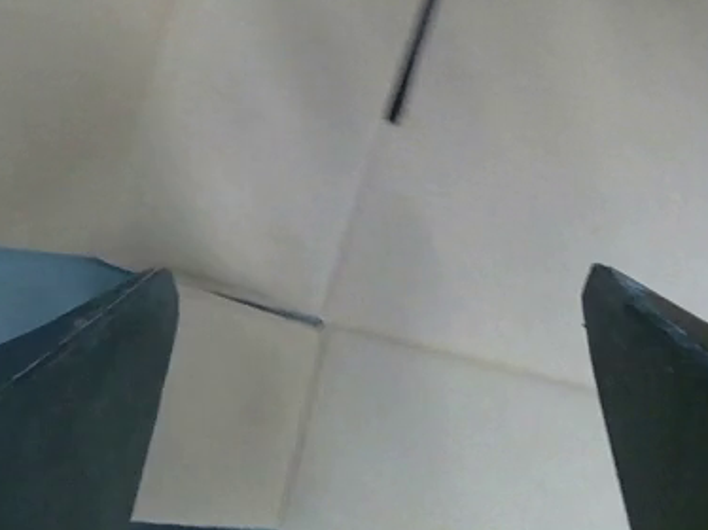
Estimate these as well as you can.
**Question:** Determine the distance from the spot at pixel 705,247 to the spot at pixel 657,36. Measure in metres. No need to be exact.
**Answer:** around 0.08 metres

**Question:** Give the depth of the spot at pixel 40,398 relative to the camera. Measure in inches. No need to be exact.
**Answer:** around 4 inches

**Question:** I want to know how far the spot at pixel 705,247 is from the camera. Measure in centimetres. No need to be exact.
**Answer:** around 26 centimetres

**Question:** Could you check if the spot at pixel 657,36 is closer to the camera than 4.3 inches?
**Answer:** no

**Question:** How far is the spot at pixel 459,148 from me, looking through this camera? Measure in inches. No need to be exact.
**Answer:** around 9 inches

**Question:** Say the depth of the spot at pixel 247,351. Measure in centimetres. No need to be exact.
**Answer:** around 21 centimetres

